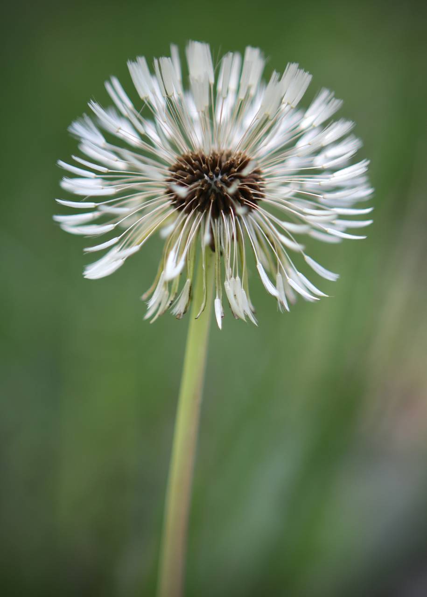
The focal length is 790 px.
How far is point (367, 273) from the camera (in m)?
0.130
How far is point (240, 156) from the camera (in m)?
0.099
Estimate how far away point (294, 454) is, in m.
0.126
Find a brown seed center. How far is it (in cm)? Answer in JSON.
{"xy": [214, 183], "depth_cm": 9.5}
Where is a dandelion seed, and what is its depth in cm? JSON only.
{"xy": [215, 178], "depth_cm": 9.6}
